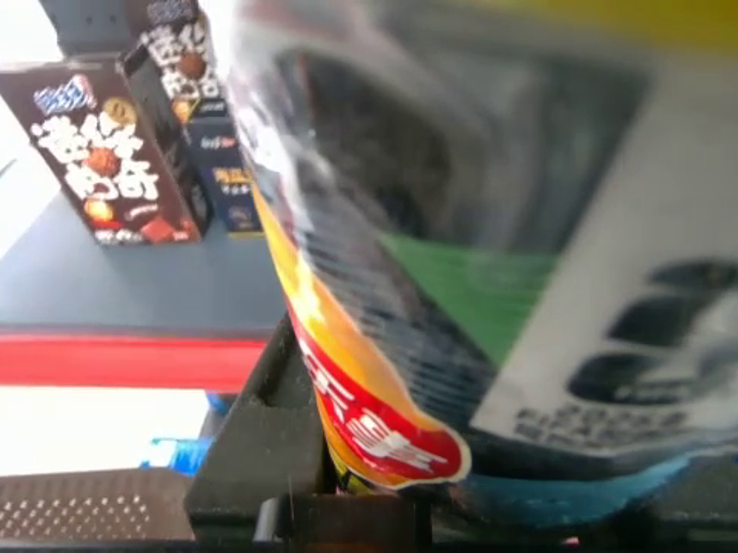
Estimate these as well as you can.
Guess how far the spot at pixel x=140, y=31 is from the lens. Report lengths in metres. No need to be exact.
It's roughly 0.45 metres from the lens.
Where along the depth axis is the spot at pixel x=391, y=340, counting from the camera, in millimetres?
Close to 47 millimetres.
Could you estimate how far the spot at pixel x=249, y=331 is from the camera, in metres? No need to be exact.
Roughly 0.35 metres from the viewpoint.
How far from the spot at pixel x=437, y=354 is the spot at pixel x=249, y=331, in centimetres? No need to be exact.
Just about 32 centimetres.
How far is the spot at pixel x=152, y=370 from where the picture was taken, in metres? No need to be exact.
Estimated at 0.36 metres.
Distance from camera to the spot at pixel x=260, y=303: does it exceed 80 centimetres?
No.
